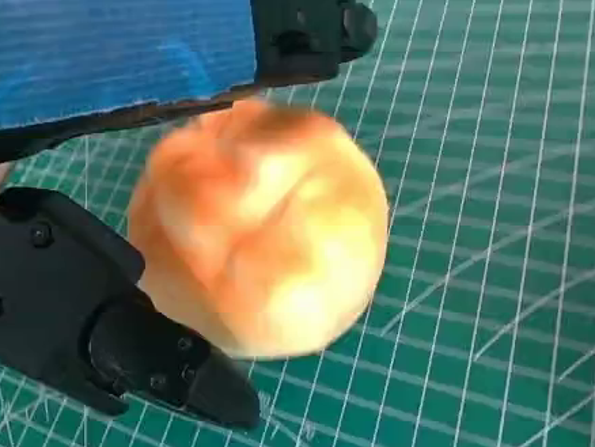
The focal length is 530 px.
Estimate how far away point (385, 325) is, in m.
0.16
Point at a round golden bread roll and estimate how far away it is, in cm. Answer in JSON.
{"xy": [258, 212], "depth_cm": 13.2}
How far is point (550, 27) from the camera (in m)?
0.19
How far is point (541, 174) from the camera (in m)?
0.16
